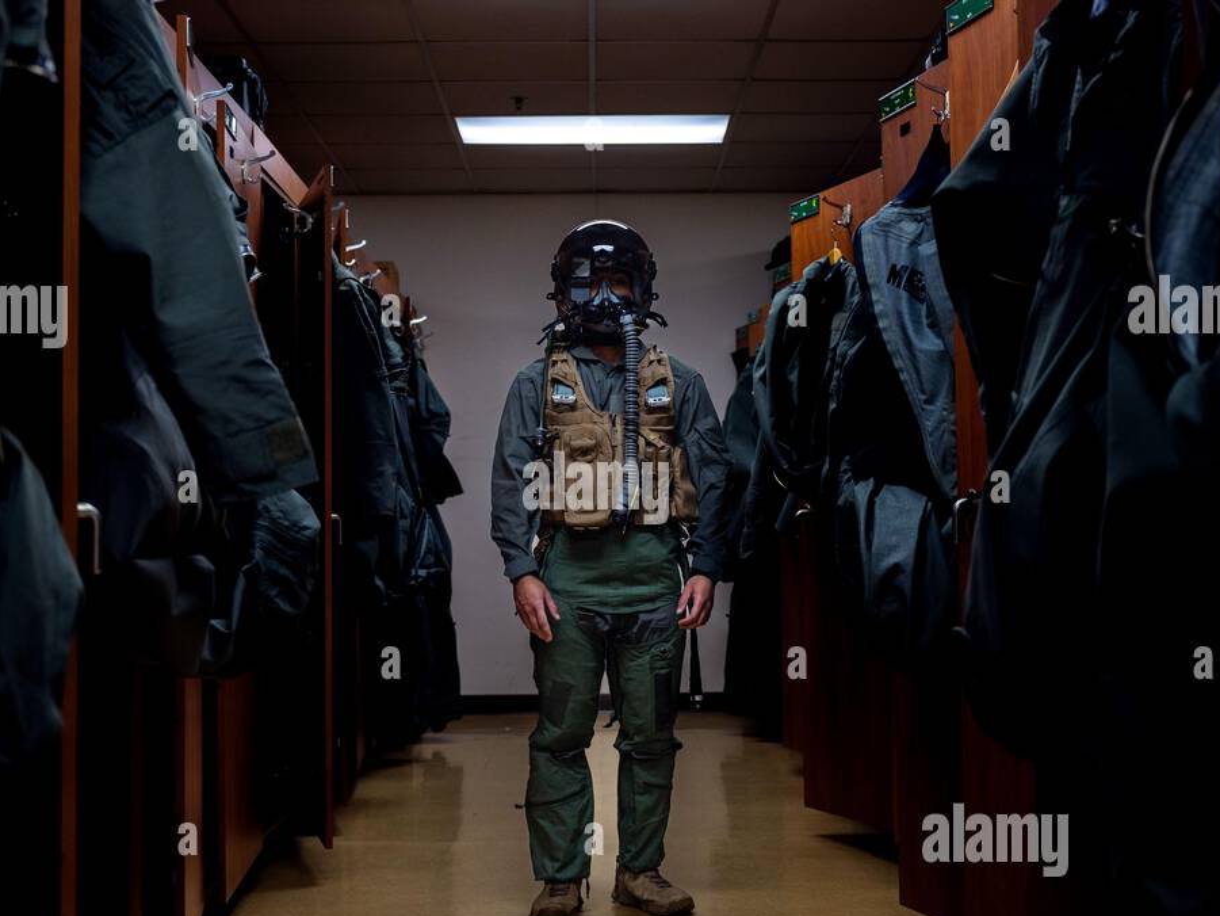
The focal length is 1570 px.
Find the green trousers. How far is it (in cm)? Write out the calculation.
Location: (573, 732)
Opposite edges: (580, 880), (623, 615)
Apparent size = √((623 − 580)² + (880 − 615)²) = 268 px
Actual size ≈ 69.4 cm
Distance from the camera = focal length × actual size / apparent size = 1570 × 69.4 / 268 = 406.6 cm
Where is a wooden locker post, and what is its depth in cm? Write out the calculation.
Location: (922, 687)
Opposite edges: (914, 81), (929, 913)
Apparent size = √((929 − 914)² + (913 − 81)²) = 832 px
Actual size ≈ 202.4 cm
Distance from the camera = focal length × actual size / apparent size = 1570 × 202.4 / 832 = 381.9 cm
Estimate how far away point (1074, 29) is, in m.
2.599
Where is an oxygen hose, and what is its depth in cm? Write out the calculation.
Location: (630, 418)
Opposite edges: (624, 531), (631, 315)
Apparent size = √((631 − 624)² + (531 − 315)²) = 216 px
Actual size ≈ 57.6 cm
Distance from the camera = focal length × actual size / apparent size = 1570 × 57.6 / 216 = 418.7 cm
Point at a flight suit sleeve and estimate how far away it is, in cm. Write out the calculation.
Location: (515, 474)
Opposite edges: (509, 579), (524, 369)
Apparent size = √((524 − 509)² + (579 − 369)²) = 211 px
Actual size ≈ 55.9 cm
Distance from the camera = focal length × actual size / apparent size = 1570 × 55.9 / 211 = 415.9 cm
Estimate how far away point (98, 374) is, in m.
2.589
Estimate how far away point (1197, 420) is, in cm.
215.2
